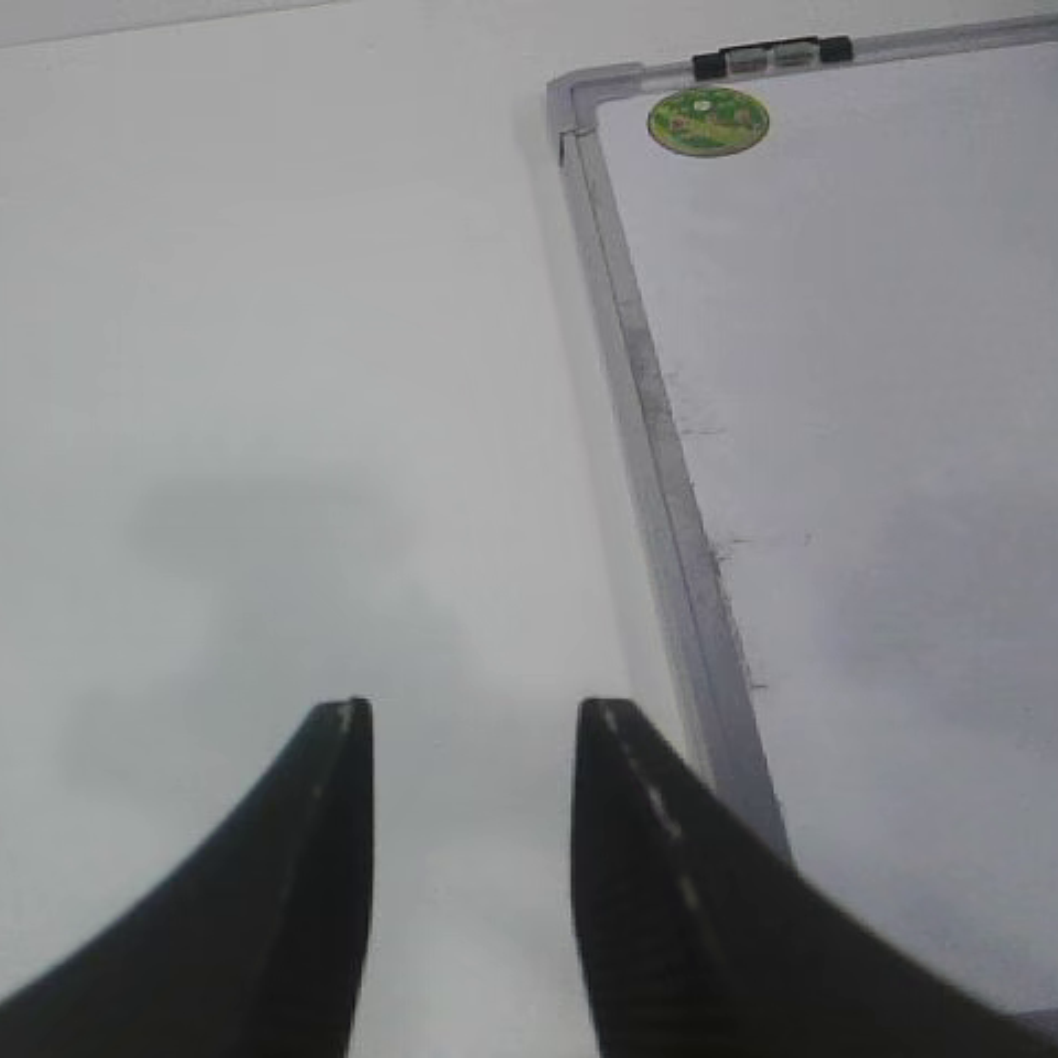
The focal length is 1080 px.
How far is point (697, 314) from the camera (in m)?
0.458
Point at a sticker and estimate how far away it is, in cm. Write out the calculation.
Pixel: (704, 122)
Opposite edges: (649, 122), (768, 122)
Size in the image = 768 - 649 = 119 px
Real size: about 5.8 cm
Distance from the camera = focal length * real size / size in the image = 1080 * 5.8 / 119 = 52.6 cm
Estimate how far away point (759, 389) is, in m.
0.430
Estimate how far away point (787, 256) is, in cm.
47.6
